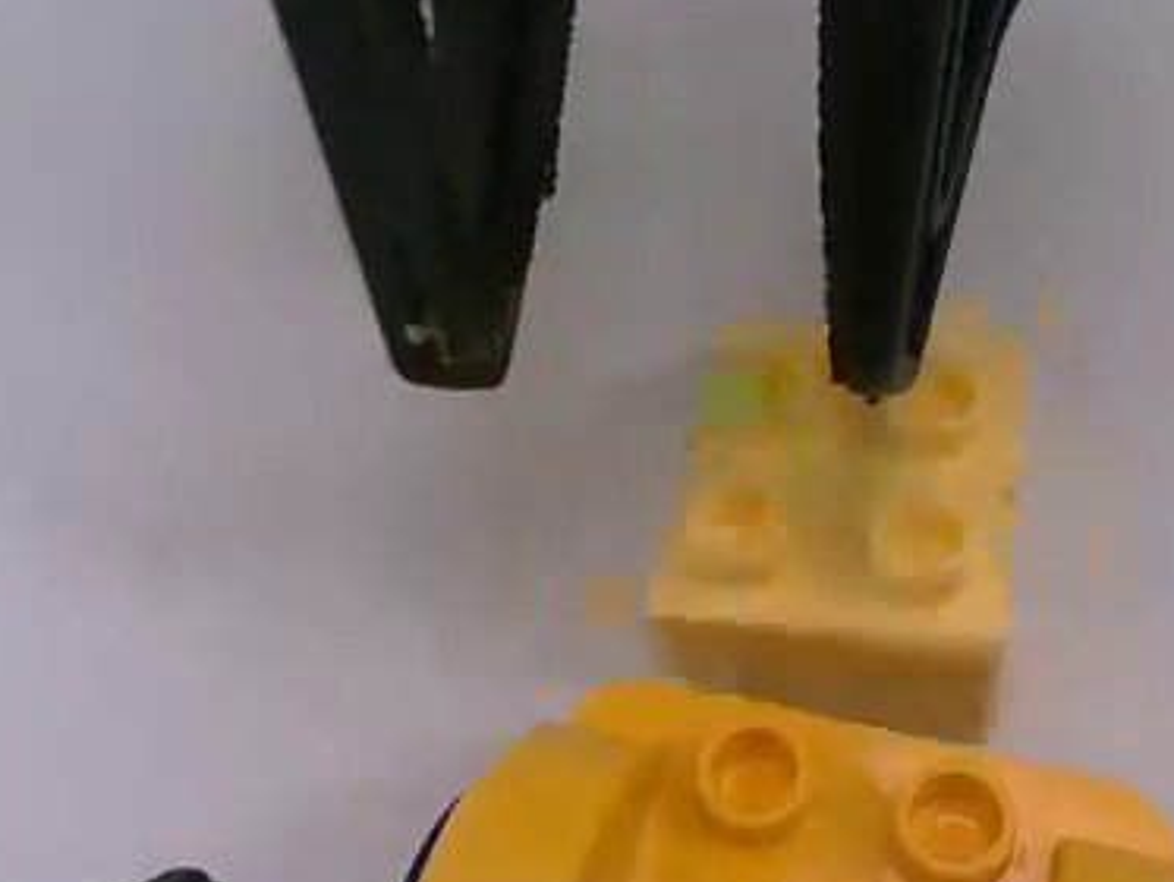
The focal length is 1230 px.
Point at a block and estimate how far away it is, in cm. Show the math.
Pixel: (832, 578)
Endpoints: (688, 471), (1009, 535)
Apparent span = sqrt((1009 - 688)^2 + (535 - 471)^2) = 327 px
Physical span ≈ 3.1 cm
Depth = focal length * physical span / apparent span = 1230 * 3.1 / 327 = 11.7 cm
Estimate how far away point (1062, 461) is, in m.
0.141
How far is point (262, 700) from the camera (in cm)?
13.0
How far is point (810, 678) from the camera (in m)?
0.113
